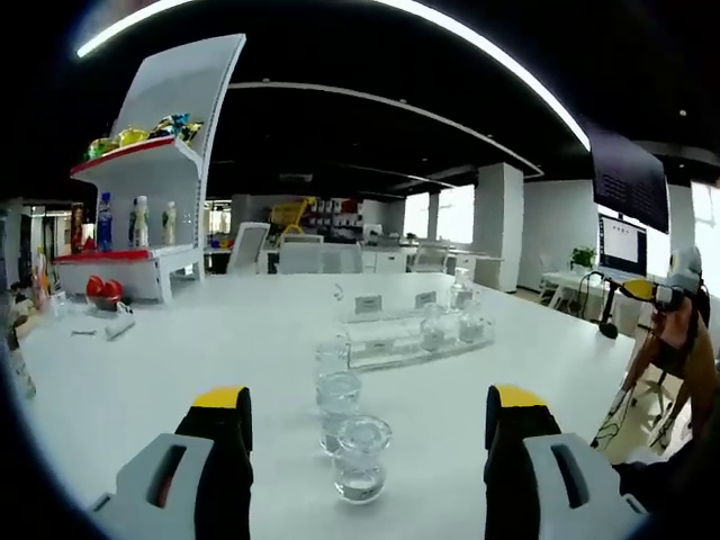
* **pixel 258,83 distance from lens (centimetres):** 186.9
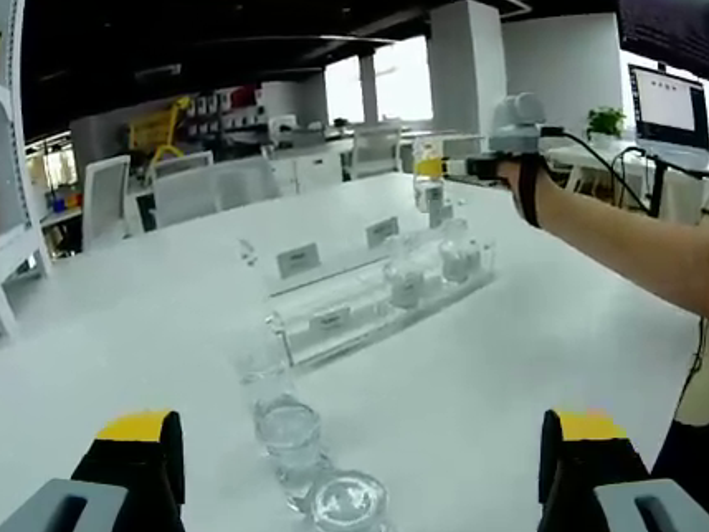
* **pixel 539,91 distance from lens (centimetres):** 420.6
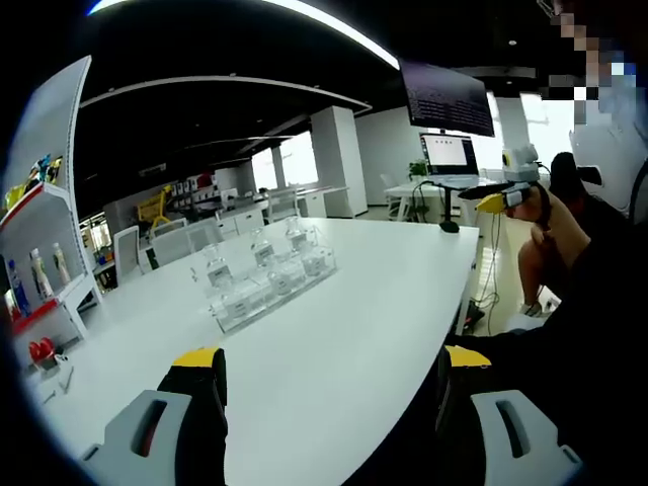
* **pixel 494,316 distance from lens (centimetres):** 117.7
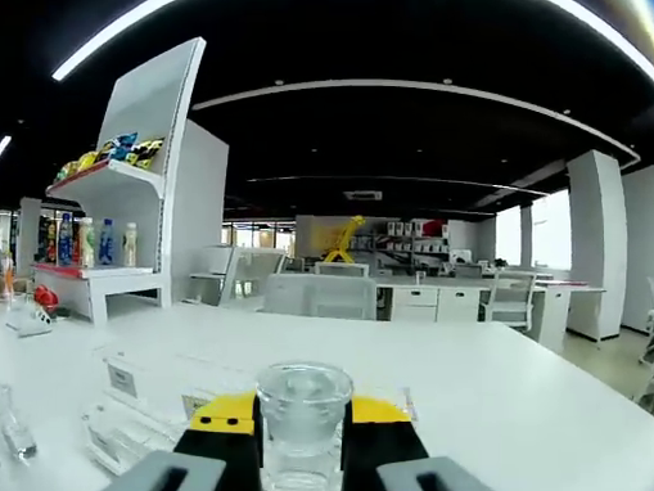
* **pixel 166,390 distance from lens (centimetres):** 19.7
